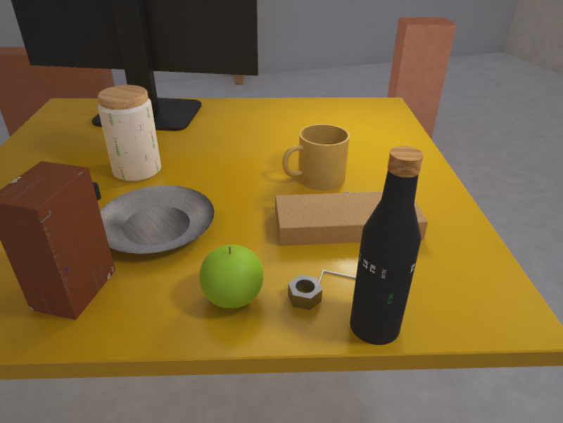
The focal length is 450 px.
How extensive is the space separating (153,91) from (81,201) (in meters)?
0.552

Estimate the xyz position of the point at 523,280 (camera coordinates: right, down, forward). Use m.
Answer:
(0.328, 0.093, 0.617)

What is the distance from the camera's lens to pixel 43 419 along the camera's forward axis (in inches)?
50.92

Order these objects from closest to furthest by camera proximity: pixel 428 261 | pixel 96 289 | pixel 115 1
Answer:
1. pixel 96 289
2. pixel 428 261
3. pixel 115 1

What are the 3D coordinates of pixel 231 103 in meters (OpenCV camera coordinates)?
(-0.124, -0.268, 1.134)

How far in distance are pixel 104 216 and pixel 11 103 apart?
2145 mm

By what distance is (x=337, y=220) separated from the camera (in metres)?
0.671

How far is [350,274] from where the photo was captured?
0.623 m

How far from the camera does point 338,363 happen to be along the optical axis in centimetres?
51.9

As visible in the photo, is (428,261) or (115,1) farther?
(115,1)

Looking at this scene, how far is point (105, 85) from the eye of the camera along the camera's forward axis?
2379 mm

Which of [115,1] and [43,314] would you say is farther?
[115,1]

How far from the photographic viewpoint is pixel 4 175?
832 millimetres

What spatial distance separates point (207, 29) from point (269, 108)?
244 mm

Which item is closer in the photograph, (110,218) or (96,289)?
(96,289)

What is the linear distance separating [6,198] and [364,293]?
39.1cm

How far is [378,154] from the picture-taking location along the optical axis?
0.917 metres

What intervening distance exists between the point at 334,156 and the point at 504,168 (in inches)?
83.63

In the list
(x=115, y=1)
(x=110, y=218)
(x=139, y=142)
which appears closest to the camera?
(x=110, y=218)

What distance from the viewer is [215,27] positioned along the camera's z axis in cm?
94.2

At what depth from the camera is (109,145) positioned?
30.85 inches

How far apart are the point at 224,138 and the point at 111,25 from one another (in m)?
0.337

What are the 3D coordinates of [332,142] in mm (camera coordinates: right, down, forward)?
(94, -127, 835)
